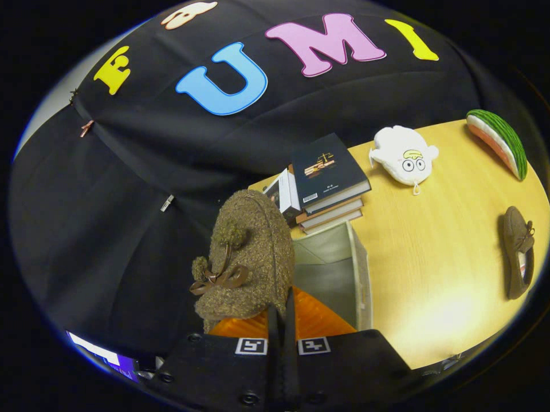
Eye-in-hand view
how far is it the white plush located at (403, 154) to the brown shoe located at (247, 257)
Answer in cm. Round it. 45 centimetres
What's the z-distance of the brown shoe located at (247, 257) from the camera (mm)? 131 millimetres
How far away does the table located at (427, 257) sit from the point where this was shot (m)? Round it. 0.28 metres
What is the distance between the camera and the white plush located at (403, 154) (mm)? 367 millimetres
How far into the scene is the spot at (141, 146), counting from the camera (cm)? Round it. 72 centimetres
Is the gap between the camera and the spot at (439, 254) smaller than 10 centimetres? no
